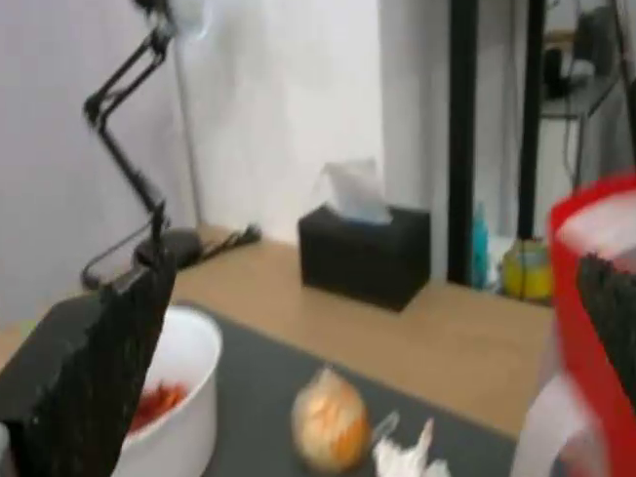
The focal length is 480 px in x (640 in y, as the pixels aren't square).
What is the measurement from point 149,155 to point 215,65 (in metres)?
0.249

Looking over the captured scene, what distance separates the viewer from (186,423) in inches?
18.30

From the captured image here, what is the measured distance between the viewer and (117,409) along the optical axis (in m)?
0.095

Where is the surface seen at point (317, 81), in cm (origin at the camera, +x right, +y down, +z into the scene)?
(0.1, -22.3, 90.8)

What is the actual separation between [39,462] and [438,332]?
664mm

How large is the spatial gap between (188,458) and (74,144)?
933 millimetres

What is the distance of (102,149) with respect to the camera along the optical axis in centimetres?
124.6

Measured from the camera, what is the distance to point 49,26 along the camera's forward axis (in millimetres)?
1114

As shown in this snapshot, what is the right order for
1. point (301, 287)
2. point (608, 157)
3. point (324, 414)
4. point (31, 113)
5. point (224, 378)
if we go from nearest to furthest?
point (324, 414) < point (224, 378) < point (301, 287) < point (31, 113) < point (608, 157)

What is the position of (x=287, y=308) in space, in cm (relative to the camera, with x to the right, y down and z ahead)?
(-5.0, 9.0, 80.7)

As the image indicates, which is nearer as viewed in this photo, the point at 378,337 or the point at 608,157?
the point at 378,337

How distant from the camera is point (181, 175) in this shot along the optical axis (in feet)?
3.822

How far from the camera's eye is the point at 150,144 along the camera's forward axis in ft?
3.797

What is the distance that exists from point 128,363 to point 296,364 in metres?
0.573

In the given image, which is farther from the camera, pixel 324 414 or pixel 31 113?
pixel 31 113

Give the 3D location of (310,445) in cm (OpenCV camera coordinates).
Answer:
(-0.7, 16.0, 48.3)

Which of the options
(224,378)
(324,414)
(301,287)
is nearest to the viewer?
(324,414)

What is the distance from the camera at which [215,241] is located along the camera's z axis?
107.7 cm

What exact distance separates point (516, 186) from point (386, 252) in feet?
2.799

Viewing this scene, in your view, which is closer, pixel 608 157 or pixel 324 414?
pixel 324 414

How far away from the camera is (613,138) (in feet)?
8.144

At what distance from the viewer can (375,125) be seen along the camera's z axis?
33.78 inches

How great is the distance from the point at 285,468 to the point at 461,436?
199 millimetres
